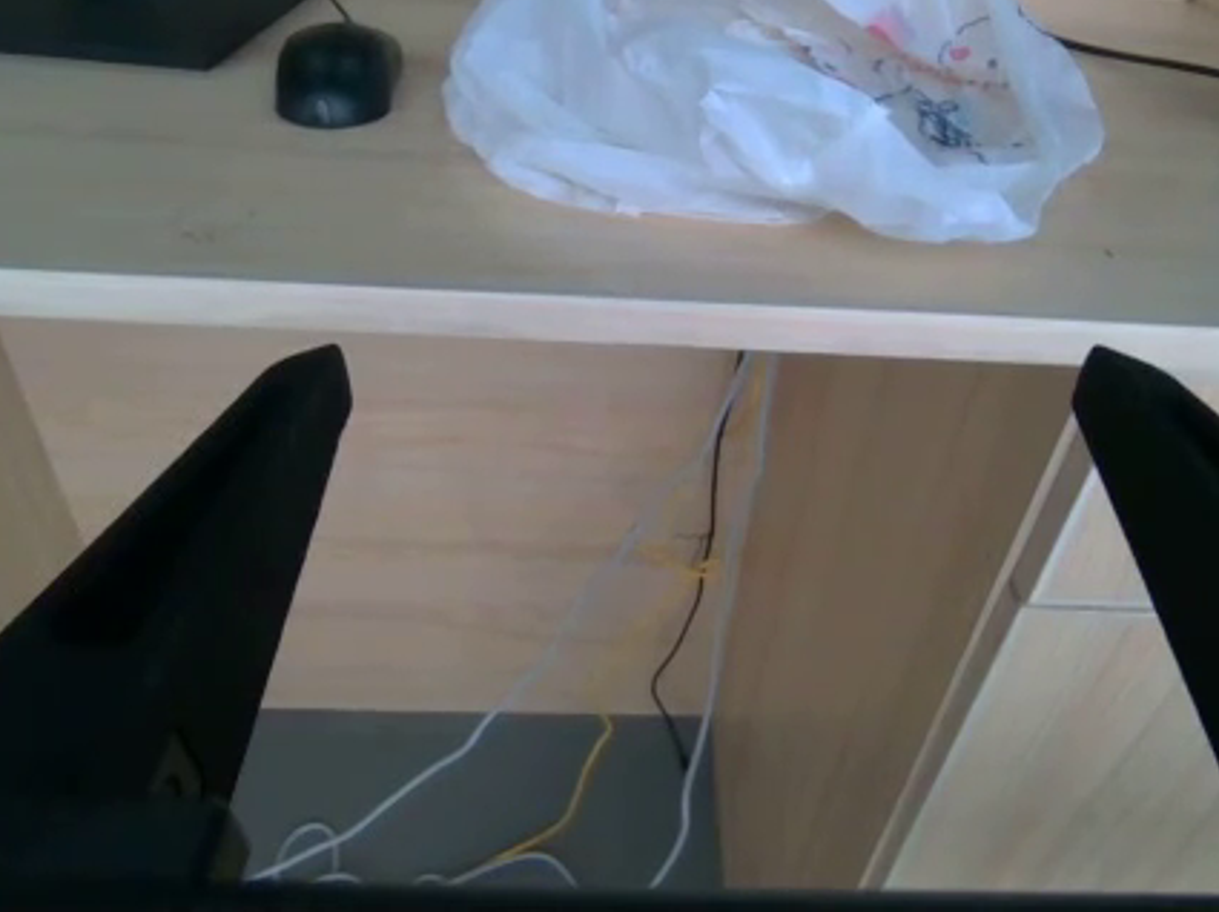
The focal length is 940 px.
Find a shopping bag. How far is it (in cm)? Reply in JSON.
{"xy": [770, 53], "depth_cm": 30.8}
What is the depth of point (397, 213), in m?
0.35
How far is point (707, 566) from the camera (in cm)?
102.4
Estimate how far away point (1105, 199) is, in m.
0.41
